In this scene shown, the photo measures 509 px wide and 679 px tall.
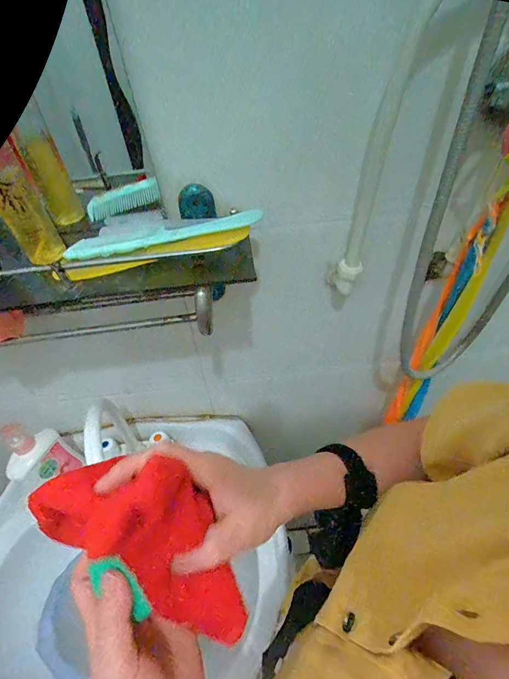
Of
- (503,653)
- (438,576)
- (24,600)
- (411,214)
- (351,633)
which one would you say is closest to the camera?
(503,653)

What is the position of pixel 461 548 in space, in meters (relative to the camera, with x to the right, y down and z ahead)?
(0.122, 0.123, 0.205)

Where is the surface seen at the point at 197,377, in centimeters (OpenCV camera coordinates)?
(-10.5, 6.9, 63.9)

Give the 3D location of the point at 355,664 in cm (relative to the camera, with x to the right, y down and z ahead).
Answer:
(6.1, 19.7, 21.1)

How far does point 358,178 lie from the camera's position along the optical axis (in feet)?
1.324

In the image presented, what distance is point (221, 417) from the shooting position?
716 millimetres

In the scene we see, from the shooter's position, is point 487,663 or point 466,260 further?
point 466,260

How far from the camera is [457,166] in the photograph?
36.5 cm

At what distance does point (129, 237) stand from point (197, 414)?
1.398 feet

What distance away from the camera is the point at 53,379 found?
613 millimetres

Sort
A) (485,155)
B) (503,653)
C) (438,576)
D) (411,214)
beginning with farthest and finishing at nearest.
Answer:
(411,214), (485,155), (438,576), (503,653)

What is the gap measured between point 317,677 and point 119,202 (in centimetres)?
49.3

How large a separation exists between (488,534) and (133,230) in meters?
0.391

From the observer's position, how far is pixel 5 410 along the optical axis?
0.632 m

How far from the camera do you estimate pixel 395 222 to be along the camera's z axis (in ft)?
1.505

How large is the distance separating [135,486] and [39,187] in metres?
0.363

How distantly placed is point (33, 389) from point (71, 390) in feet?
0.210

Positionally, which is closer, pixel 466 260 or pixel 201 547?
pixel 201 547

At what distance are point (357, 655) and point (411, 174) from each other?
42.7 centimetres

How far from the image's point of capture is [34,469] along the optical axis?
0.586 m

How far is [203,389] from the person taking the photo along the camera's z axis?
0.660 metres

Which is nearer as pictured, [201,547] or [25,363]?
[201,547]

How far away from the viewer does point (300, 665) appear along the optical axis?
0.250 m
